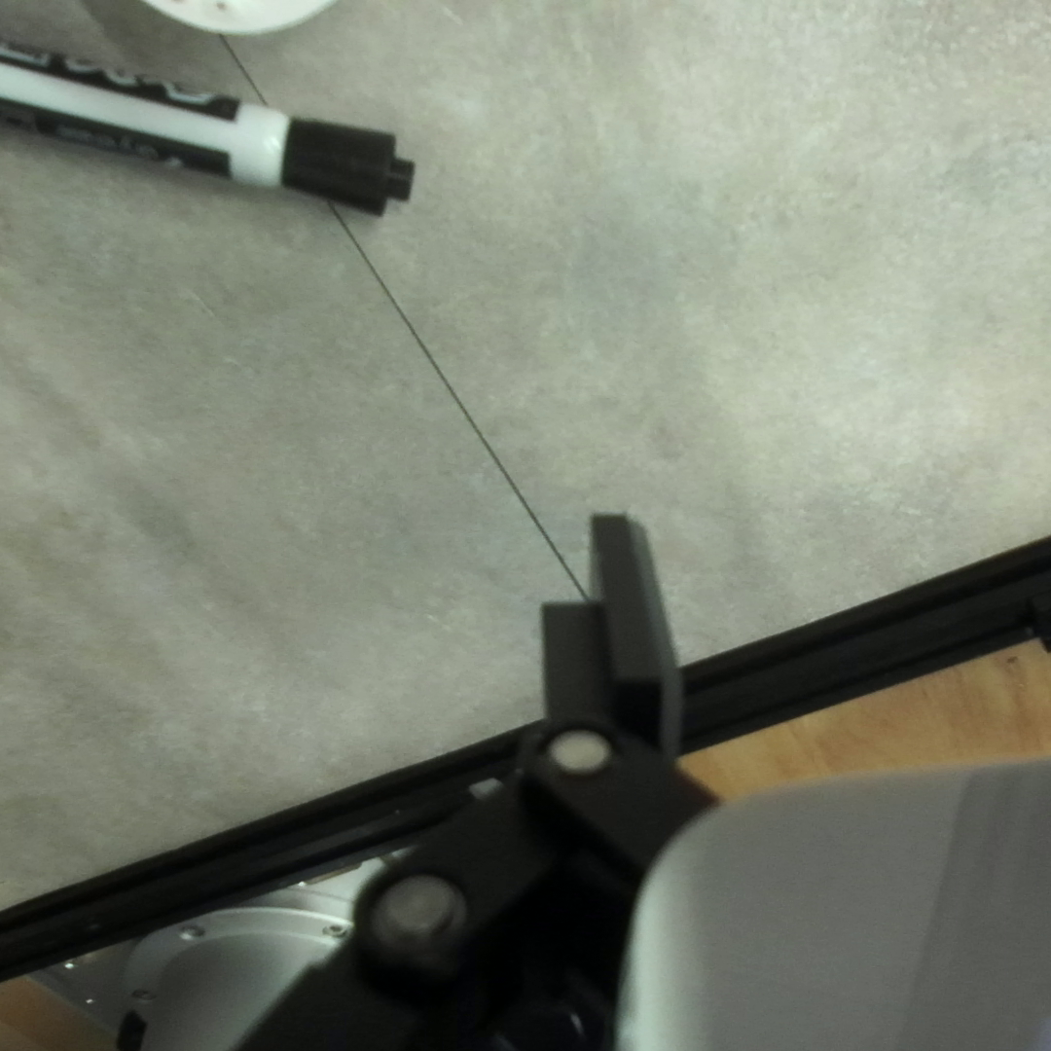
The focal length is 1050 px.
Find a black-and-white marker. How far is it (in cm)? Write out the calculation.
Position in the image: (100, 109)
Edge pixels: (101, 149), (120, 75)
Size in pixels = sqrt((120 - 101)**2 + (149 - 75)**2) = 76 px
Physical size ~ 1.5 cm
Depth = focal length * physical size / size in pixels = 1050 * 1.5 / 76 = 20.7 cm
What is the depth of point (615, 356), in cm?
27.1
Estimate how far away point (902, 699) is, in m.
0.355
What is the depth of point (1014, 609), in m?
0.304
